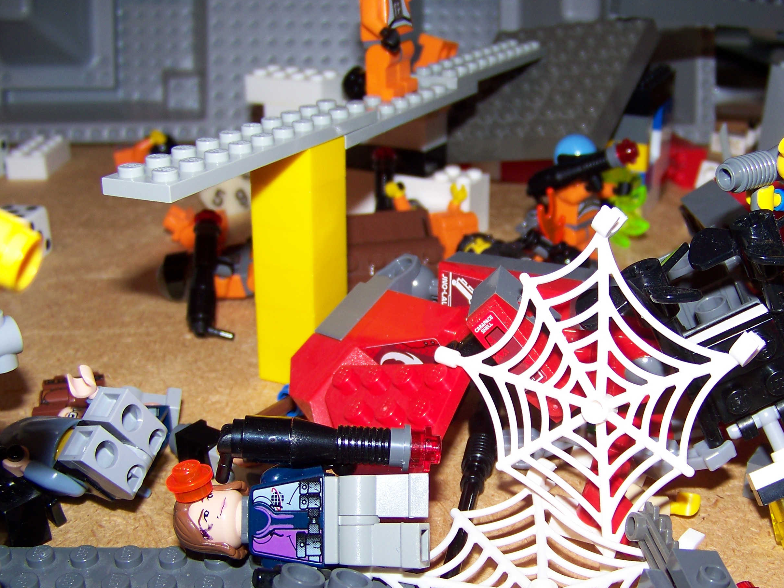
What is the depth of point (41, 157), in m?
0.41
